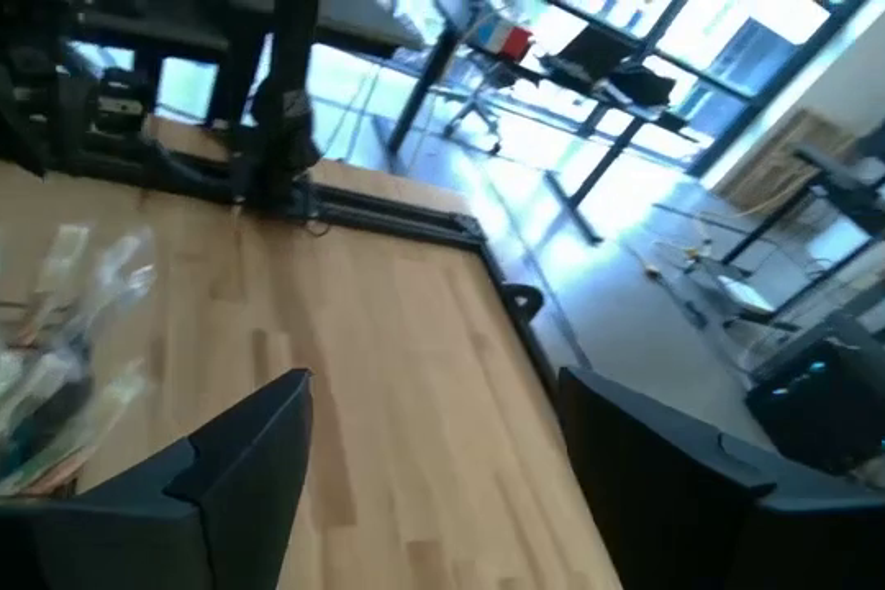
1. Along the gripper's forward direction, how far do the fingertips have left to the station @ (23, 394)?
0.158 meters
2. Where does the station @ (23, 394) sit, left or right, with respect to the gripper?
left
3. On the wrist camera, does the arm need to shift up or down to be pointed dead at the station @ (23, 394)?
down
